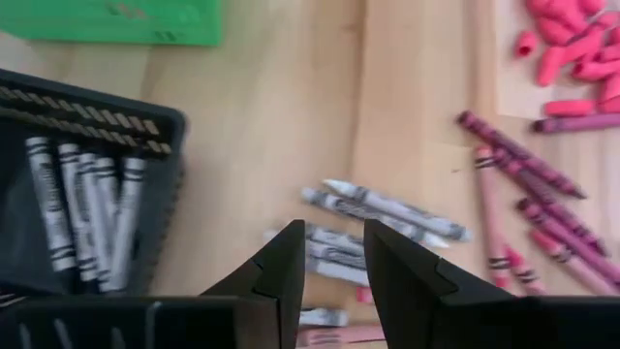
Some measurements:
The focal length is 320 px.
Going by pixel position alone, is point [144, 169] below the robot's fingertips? no
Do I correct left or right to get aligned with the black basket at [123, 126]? left
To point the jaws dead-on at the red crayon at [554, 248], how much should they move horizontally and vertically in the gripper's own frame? right by 13.5 cm / down by 5.0 cm
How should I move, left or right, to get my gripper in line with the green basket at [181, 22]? left
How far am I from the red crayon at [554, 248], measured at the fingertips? 15.7 cm
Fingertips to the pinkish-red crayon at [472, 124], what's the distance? 14.0 cm
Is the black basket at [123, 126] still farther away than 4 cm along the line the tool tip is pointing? yes
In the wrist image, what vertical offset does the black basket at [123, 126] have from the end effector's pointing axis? up by 2.5 cm
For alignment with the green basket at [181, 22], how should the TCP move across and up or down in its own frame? left by 8.1 cm / up by 7.4 cm
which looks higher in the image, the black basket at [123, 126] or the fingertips the black basket at [123, 126]
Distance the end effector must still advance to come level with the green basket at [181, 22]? 9.4 cm
